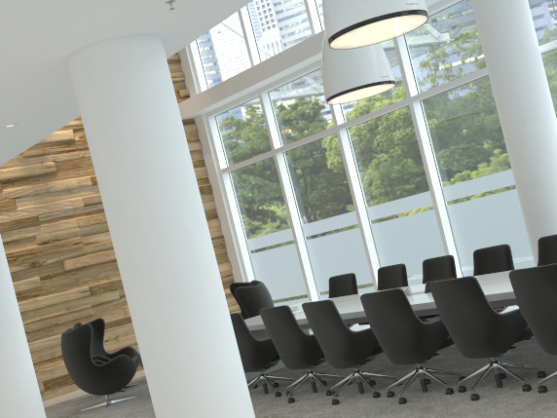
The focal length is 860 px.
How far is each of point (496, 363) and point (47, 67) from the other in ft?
13.3

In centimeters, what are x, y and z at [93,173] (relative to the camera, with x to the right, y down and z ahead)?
(-324, -61, 1518)

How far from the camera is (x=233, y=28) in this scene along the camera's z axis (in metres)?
15.8

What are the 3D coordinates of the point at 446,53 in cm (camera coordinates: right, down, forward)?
(238, -220, 1244)

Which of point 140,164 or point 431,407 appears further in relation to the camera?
point 431,407

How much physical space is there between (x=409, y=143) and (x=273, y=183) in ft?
10.6

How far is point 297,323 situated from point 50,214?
7.54 meters

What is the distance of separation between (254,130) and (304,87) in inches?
59.0

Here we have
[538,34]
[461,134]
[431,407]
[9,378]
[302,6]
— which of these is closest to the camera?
[431,407]

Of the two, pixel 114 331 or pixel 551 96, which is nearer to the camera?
pixel 551 96

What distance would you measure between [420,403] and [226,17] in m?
3.43

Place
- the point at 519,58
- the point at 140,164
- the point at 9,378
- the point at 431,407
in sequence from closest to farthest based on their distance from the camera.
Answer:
the point at 140,164 < the point at 431,407 < the point at 9,378 < the point at 519,58

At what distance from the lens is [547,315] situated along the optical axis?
6.07 m

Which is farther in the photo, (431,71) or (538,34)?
(431,71)

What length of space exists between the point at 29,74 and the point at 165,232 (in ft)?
4.97

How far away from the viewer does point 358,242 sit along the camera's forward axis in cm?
1430

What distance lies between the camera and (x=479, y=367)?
25.8ft

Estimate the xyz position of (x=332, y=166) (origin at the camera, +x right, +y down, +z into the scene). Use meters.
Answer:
(0.90, -0.71, 14.49)

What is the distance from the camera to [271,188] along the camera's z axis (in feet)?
51.4

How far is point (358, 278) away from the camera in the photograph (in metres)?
14.4

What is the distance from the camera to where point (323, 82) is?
34.6 ft

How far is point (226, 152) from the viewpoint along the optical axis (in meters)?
16.4

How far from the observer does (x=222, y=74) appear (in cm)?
1615
